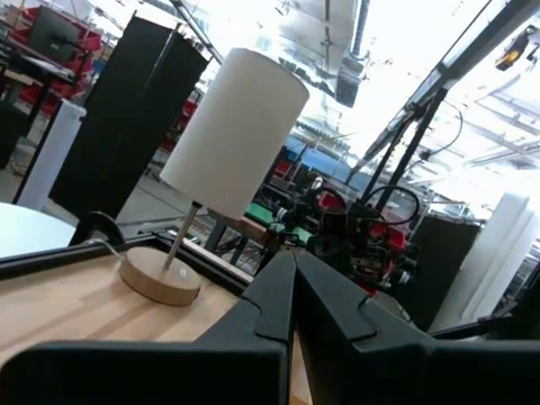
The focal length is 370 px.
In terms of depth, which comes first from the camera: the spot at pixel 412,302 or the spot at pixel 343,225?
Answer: the spot at pixel 343,225
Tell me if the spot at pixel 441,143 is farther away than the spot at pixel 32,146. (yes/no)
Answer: yes
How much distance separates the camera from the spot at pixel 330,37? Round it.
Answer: 4.6 m
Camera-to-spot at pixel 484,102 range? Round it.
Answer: 4.1 m
